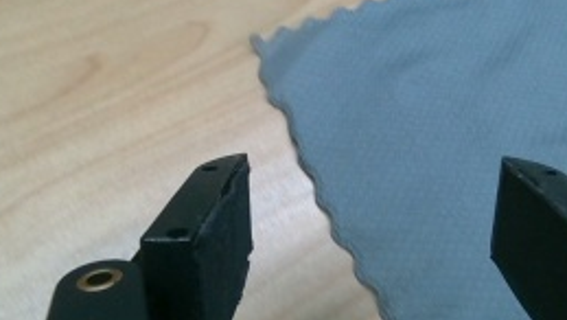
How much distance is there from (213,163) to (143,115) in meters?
0.083

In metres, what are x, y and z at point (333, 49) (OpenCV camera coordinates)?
(0.020, -0.043, 0.186)

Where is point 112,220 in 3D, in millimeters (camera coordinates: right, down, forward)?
(-52, 18, 150)

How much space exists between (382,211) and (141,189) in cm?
7.7

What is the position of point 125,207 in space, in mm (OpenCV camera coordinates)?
(-48, 15, 152)

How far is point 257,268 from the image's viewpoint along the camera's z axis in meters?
0.143

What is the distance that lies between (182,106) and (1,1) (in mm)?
87

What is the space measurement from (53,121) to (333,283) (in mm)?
108

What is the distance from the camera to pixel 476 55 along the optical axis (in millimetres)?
187

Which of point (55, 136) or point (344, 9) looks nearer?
point (55, 136)

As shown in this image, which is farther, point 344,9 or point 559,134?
point 344,9

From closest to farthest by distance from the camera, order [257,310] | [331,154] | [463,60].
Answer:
[257,310], [331,154], [463,60]

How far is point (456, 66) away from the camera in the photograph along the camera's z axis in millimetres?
184

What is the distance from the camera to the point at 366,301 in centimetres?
13.9

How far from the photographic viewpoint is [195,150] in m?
0.163

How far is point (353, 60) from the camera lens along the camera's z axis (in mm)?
184

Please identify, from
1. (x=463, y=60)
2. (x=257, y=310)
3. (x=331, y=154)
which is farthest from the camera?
(x=463, y=60)

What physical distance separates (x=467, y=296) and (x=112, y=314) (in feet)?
0.369

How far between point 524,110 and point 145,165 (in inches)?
5.47

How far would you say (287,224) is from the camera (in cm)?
15.0

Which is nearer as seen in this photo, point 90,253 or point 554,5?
point 90,253

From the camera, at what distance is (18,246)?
145mm

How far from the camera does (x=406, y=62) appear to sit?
7.25 inches
